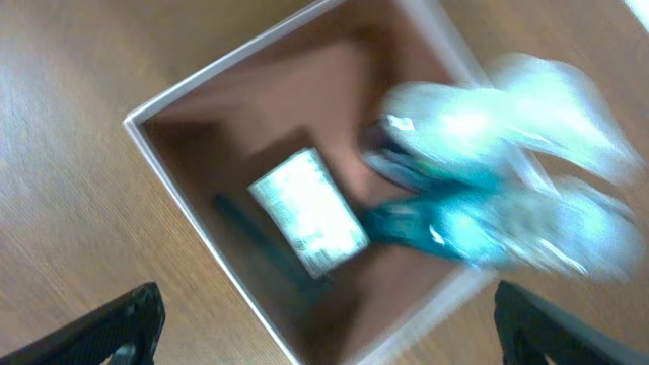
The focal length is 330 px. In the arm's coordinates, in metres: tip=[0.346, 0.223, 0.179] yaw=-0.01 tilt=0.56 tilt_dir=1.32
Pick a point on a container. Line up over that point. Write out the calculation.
Container: pixel (282, 97)
Where the gripper would land: (288, 247)
Offset right in the image ~ -0.008 m
Offset up in the image ~ 0.129 m
Image right, in the arm's axes = (cos(yaw), sin(yaw)) = (cos(-0.01), sin(-0.01)) = (1.000, -0.010)
Image up, in the arm's axes = (-sin(yaw), cos(yaw)) = (0.010, 1.000)
Move = offset right * image right + offset up * image up = -0.008 * (1.000, -0.010) + 0.129 * (0.010, 1.000) = (-0.007, 0.129) m
Goal = tip + move = (0.346, 0.223) + (-0.007, 0.129) = (0.339, 0.352) m
Distance to move = sqrt((-0.007)**2 + 0.129**2) = 0.129 m
Already lined up (within 0.02 m)? 0.129 >= 0.02, so no
